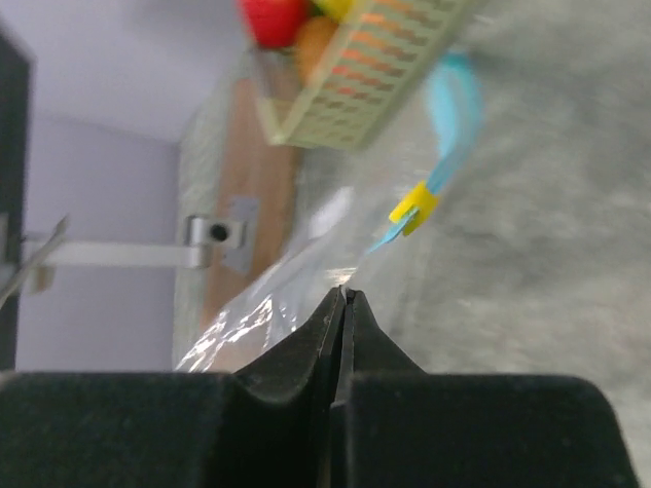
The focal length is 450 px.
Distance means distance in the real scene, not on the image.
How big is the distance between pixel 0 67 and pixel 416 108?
0.39m

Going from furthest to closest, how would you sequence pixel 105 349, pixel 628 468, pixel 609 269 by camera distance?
pixel 105 349
pixel 609 269
pixel 628 468

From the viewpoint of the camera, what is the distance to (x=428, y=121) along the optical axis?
13.60 inches

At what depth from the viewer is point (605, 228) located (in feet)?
0.74

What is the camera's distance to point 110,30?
0.69 m

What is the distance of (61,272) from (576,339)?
0.89m

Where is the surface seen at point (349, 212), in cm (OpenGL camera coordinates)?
(2.3, 3.0, -42.6)

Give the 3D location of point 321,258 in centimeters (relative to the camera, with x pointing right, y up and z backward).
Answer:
(-0.3, -1.5, -45.9)

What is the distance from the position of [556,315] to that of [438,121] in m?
0.17

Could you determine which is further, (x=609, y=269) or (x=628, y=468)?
(x=609, y=269)

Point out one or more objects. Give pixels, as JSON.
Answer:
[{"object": "small yellow slider", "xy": [413, 202]}]

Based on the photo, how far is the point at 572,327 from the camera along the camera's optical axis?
23.5 cm

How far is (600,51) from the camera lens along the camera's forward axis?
23.5 centimetres

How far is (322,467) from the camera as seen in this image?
2.52 inches

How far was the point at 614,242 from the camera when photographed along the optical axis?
22.0 centimetres

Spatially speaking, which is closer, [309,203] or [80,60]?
[309,203]

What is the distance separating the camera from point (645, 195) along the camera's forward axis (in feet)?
0.69

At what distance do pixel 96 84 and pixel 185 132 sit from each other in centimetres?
17.7
